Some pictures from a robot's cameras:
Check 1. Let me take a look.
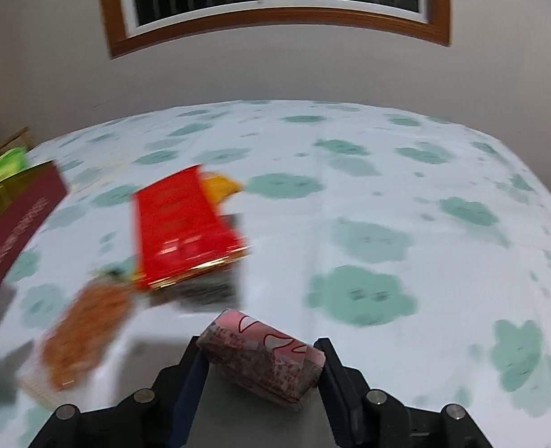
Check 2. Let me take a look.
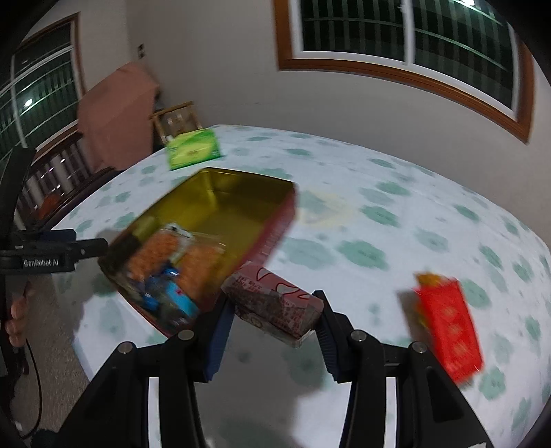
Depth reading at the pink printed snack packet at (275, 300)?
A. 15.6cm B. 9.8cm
B
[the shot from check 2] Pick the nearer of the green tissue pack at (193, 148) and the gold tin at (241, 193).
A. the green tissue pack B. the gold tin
B
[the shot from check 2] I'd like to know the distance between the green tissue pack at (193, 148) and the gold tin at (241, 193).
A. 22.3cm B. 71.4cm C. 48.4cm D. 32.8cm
A
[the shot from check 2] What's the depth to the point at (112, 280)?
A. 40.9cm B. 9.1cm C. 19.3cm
C
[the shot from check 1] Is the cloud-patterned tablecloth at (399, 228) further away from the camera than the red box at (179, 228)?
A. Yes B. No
A
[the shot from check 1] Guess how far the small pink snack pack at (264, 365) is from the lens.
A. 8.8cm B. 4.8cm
A
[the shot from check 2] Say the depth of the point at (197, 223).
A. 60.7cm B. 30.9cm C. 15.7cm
B
